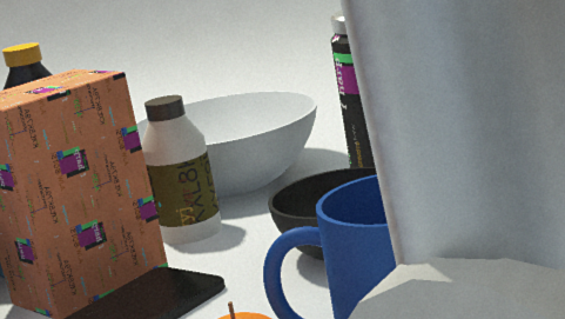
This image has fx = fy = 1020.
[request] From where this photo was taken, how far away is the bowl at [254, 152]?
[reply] 0.861 metres
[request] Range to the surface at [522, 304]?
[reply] 0.220 metres
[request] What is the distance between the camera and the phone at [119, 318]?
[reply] 0.675 metres
